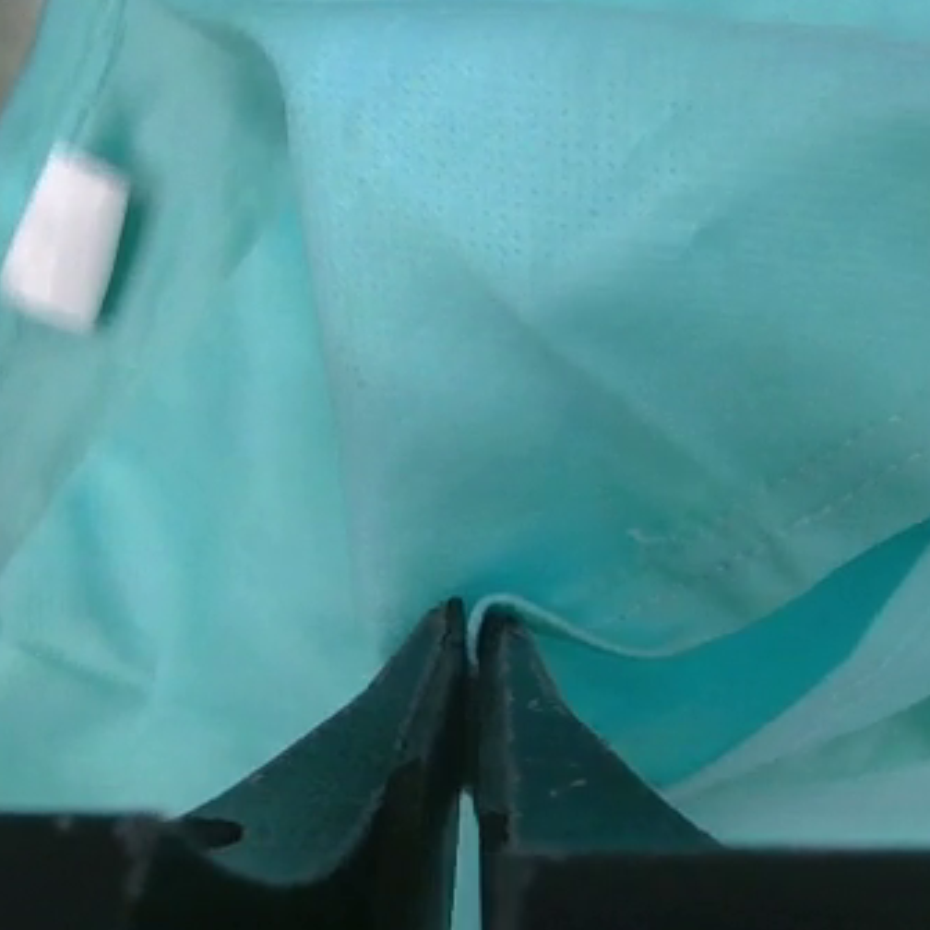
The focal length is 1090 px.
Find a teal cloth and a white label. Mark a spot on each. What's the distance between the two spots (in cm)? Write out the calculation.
Teal cloth: pixel (828, 272), depth ≈ 17.2 cm
White label: pixel (59, 267), depth ≈ 17.9 cm
Difference across the image ≈ 12.6 cm
Depth difference = 17.9 - 17.2 = 0.7 cm
Distance = √(difference across the image² + depth difference²) = √(12.6² + 0.7²) = 12.6 cm
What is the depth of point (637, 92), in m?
0.161
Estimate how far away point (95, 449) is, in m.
0.194
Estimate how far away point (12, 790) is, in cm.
19.8
